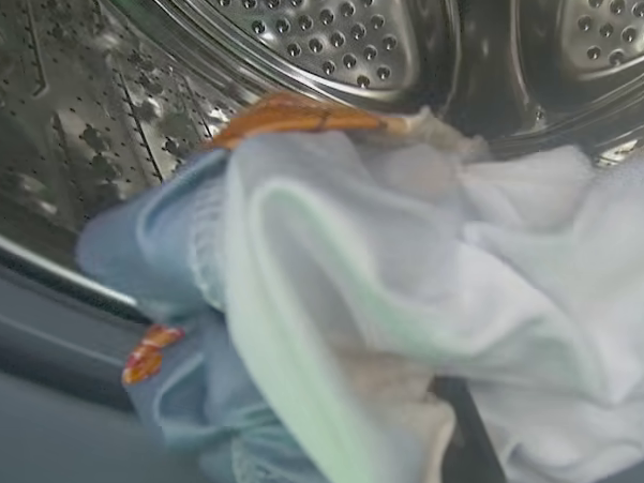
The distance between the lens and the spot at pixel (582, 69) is 303 mm.
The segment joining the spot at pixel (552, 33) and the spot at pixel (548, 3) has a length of 18 mm.
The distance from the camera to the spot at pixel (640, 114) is 292 mm.
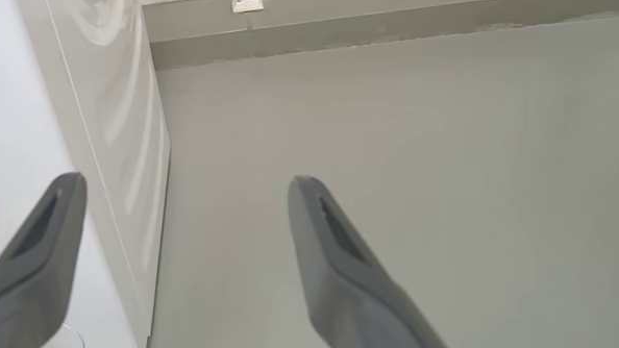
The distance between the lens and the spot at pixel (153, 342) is 580 mm.
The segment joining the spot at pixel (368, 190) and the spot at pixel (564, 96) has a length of 378 mm.
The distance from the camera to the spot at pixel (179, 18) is 1070 mm.
